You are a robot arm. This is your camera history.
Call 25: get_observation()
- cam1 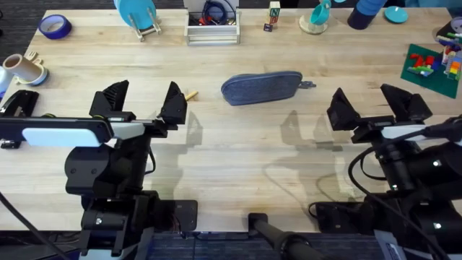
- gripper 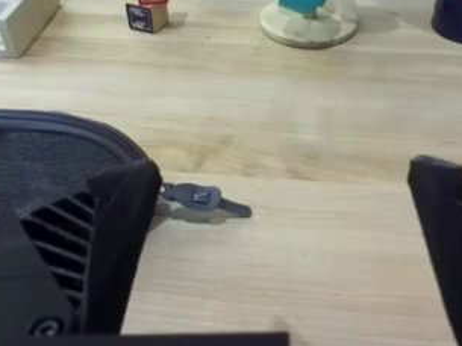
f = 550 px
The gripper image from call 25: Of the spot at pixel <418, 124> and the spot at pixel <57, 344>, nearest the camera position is the spot at pixel <57, 344>.
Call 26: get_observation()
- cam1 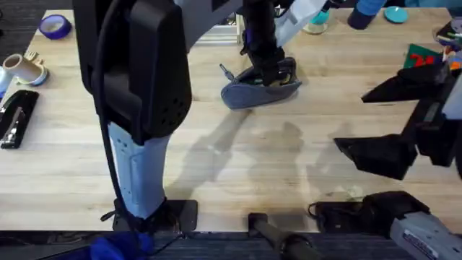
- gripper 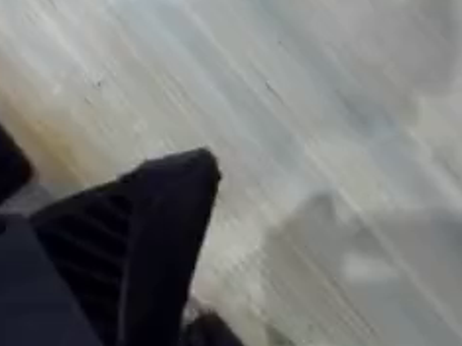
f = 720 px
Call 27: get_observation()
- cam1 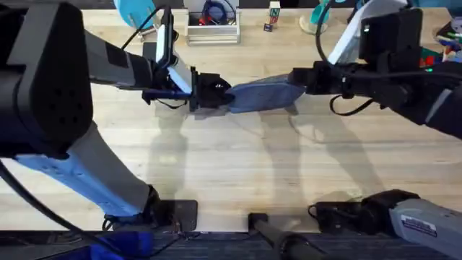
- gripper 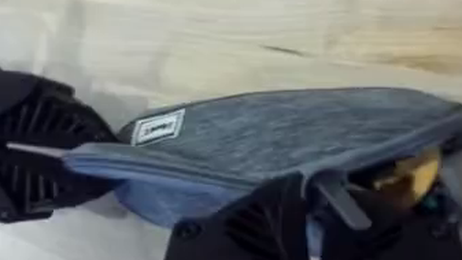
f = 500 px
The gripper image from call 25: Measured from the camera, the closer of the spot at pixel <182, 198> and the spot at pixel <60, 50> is the spot at pixel <182, 198>.
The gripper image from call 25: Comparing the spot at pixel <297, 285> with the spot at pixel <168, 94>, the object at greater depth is the spot at pixel <168, 94>.
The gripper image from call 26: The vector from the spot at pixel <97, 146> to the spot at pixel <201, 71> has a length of 3 in.
